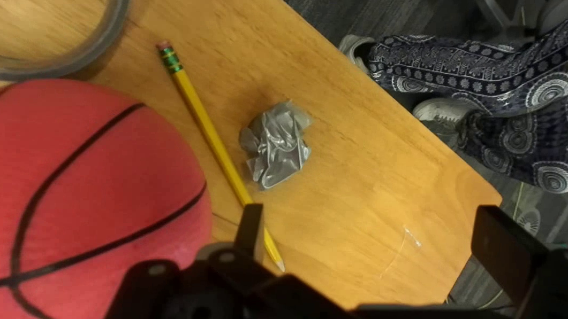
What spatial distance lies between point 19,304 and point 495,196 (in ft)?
1.352

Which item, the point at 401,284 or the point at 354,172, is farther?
the point at 401,284

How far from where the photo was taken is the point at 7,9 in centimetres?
19.9

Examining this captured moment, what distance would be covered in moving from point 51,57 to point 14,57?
0.016m

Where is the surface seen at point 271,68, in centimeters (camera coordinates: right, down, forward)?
(-0.8, -6.2, 26.5)

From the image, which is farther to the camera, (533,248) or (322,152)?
(322,152)

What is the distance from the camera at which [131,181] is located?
14.2 cm

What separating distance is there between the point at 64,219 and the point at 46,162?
19 mm

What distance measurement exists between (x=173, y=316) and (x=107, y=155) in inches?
2.47

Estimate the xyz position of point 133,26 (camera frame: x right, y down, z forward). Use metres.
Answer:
(-0.084, -0.075, 0.224)

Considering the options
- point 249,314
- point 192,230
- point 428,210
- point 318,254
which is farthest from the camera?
point 428,210

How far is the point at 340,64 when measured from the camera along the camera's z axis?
28.6 cm

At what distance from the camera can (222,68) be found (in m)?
0.251

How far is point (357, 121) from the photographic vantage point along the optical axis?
0.305 m

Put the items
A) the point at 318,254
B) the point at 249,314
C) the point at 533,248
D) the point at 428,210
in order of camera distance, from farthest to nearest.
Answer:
the point at 428,210 → the point at 318,254 → the point at 533,248 → the point at 249,314

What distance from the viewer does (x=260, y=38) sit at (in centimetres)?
25.6

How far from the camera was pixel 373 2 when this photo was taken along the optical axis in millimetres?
1318

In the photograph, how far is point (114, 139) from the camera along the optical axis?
0.470 ft

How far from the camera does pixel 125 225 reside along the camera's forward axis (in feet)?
0.449

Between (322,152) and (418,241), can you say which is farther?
(418,241)

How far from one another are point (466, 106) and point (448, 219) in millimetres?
1429

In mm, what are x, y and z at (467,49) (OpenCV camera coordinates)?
(523, -313, 1106)

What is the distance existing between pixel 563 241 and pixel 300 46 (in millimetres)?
2575
